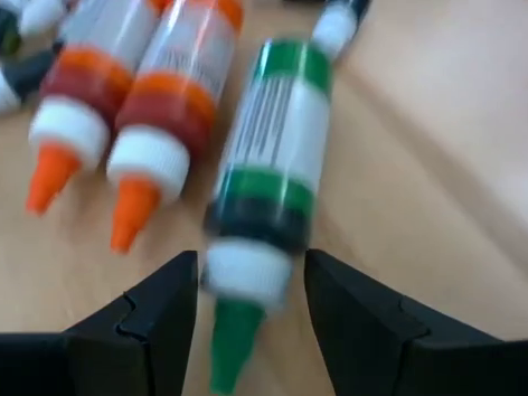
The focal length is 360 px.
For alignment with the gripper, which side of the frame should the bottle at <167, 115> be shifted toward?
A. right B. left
A.
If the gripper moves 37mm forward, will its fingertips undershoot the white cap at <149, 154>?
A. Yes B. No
B.
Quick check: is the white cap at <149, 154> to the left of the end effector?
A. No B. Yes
B.
